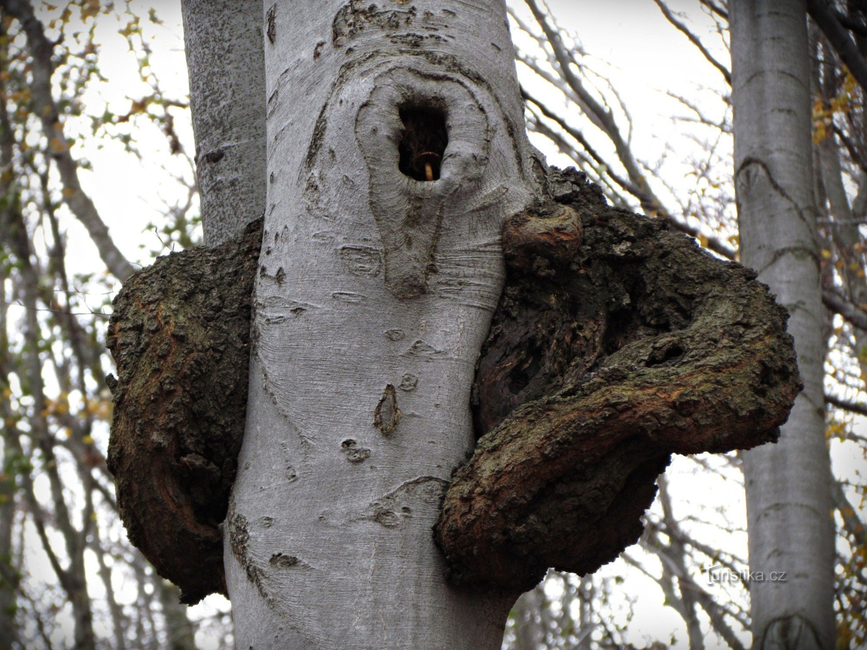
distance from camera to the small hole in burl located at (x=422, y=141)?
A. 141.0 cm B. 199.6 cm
A
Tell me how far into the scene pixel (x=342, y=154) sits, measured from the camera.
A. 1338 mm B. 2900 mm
A
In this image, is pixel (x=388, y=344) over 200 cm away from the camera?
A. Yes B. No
B
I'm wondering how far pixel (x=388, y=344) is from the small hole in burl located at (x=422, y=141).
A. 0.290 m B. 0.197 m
A
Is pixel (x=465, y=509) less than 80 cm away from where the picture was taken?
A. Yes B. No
B
